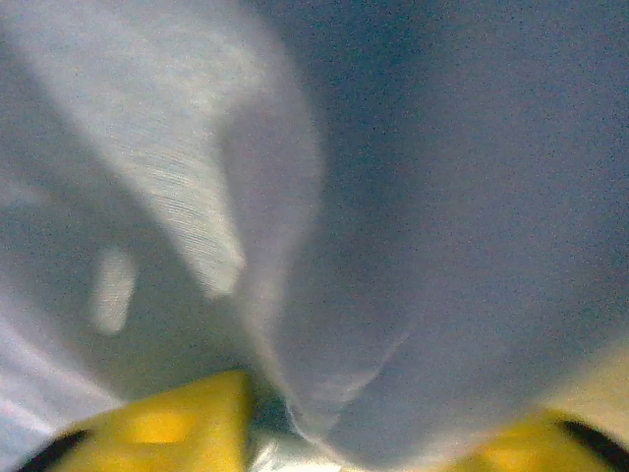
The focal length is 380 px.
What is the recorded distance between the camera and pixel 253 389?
0.086 m

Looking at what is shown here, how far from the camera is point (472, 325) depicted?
2.89 inches

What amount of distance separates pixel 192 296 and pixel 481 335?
0.195 ft

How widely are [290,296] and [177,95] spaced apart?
0.145 ft

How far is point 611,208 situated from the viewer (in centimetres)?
6.0

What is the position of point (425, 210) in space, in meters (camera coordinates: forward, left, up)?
(0.071, -0.020, 0.005)

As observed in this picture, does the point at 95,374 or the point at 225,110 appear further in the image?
the point at 95,374

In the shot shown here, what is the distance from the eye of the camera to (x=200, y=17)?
6.2 centimetres

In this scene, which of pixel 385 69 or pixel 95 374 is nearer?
pixel 385 69

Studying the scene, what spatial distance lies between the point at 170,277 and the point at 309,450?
48 millimetres

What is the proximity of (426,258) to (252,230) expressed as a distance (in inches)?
1.34

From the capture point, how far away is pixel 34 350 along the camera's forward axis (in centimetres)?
8.9

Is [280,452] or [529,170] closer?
[529,170]

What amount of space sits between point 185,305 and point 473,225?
61mm

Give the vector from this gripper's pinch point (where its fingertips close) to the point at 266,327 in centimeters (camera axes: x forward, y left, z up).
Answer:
(-1.1, 1.3, 1.7)

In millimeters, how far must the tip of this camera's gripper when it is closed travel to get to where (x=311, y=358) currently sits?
16

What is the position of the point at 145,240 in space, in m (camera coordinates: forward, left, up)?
(0.077, 0.035, -0.001)

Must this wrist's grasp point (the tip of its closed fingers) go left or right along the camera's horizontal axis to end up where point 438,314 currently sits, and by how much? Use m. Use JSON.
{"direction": "right", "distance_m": 0.022}

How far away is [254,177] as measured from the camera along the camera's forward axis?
0.230 ft

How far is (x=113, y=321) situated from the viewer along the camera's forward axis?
8.5cm

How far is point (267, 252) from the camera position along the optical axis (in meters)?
0.076

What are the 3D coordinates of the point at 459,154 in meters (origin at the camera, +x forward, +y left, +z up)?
(0.064, -0.024, 0.014)

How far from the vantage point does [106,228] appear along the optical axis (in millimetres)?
77
